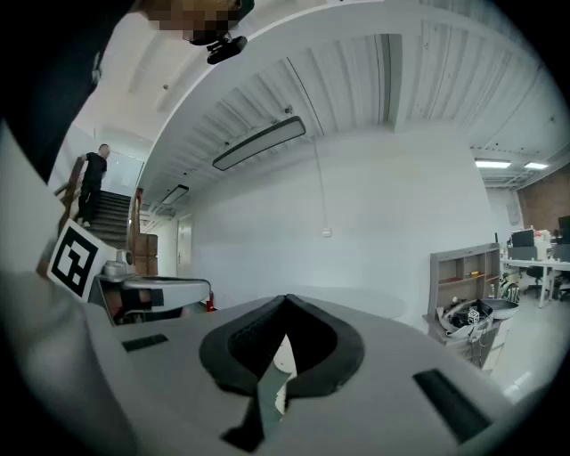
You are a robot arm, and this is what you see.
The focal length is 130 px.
Estimate the camera's range to the spot at pixel (330, 225). (in meters) Answer in JSON. -> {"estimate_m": 1.30}
Need depth of the spot at pixel (245, 126) from the camera. (in meters) Answer in JSON. -> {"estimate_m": 1.36}
At what distance from the camera does the spot at pixel (356, 137) appear? (in meters) Answer in JSON. -> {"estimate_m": 1.24}
ok so the spot at pixel (177, 175) and the spot at pixel (361, 128), which one is further away from the camera in this shot
Answer in JSON. -> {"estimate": "spot at pixel (177, 175)"}
Straight-line distance, the spot at pixel (245, 126) to the spot at pixel (361, 128)? (in meters) Answer in JSON. -> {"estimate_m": 1.36}
In this picture, how far from the camera is the spot at pixel (271, 280)? (in meters) Answer in JSON. -> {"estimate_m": 1.58}
Give the depth of the spot at pixel (369, 120) relative to the camera. (in meters) Answer in JSON. -> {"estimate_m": 1.18}
